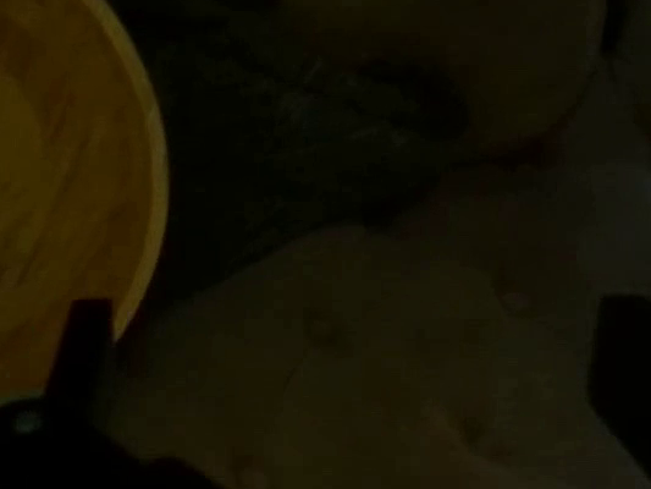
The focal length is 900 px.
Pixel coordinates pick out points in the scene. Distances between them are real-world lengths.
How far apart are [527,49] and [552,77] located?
5.1 centimetres

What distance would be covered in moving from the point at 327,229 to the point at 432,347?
121 mm

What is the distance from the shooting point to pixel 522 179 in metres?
0.77

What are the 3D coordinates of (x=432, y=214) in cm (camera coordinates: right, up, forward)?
(8.4, 2.4, 74.0)

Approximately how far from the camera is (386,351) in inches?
25.56

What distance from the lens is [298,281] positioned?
0.67 metres

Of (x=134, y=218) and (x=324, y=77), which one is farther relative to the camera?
(x=324, y=77)

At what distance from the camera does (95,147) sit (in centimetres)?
52.1

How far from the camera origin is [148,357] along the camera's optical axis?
0.61 metres

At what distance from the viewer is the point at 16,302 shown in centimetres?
52.8

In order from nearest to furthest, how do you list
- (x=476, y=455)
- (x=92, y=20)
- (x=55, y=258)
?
(x=92, y=20) → (x=55, y=258) → (x=476, y=455)

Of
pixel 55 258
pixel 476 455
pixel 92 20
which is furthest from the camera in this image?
pixel 476 455

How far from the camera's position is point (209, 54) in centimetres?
54.5

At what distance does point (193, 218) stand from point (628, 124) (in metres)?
0.37

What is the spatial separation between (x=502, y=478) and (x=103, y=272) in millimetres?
292

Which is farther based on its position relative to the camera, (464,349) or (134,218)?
(464,349)

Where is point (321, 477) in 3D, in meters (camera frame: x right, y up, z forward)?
(-0.004, -0.147, 0.579)

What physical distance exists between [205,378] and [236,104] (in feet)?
0.61

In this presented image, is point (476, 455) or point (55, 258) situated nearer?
point (55, 258)

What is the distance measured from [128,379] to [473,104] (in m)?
0.33

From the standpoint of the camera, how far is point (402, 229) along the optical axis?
2.381 ft

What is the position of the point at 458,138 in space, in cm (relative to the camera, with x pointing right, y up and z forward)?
(10.1, 8.2, 71.5)

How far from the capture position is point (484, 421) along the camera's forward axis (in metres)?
0.63
